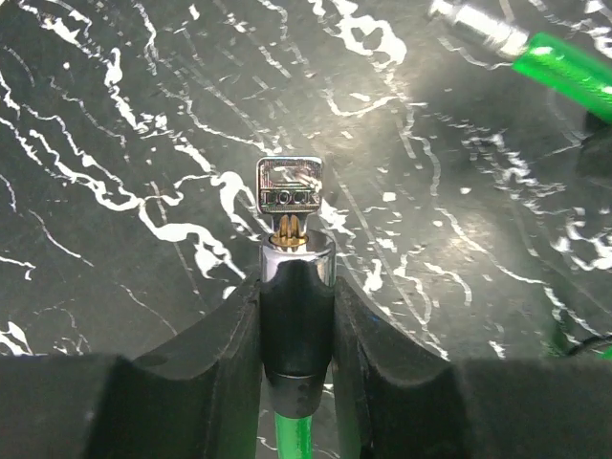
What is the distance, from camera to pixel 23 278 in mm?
268

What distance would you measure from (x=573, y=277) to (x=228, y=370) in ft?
0.901

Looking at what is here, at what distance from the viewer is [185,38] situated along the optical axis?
25.4cm

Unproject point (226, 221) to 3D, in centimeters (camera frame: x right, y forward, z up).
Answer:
(-5.1, 26.5, 0.5)

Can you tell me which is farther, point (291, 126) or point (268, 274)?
point (291, 126)

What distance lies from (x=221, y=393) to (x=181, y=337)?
29 mm

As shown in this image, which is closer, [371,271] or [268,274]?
[268,274]

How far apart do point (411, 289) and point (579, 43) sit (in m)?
0.184

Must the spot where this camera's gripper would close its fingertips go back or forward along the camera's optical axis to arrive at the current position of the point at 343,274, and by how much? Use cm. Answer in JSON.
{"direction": "forward", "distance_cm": 12.0}

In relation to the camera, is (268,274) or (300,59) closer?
(268,274)

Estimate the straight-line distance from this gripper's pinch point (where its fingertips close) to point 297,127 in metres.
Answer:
0.138

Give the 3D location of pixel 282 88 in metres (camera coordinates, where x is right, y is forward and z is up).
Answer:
(-0.014, 0.257, 0.088)

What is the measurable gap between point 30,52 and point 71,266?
137 mm

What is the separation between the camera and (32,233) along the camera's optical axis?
0.872 feet

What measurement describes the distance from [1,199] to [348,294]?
0.844ft

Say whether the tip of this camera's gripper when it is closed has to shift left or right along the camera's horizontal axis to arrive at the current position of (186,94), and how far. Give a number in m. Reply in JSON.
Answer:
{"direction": "left", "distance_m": 0.071}

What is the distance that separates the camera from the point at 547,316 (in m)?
0.272

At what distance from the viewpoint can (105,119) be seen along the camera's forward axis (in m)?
0.259

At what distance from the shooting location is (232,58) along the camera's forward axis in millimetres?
256

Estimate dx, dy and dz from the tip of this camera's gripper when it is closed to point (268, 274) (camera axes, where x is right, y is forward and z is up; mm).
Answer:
(-7, -37, 7)

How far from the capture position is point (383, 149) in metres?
0.261

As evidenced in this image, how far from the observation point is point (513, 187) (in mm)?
264

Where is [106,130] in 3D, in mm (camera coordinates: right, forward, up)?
(-126, 260, 63)

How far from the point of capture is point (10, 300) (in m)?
0.270
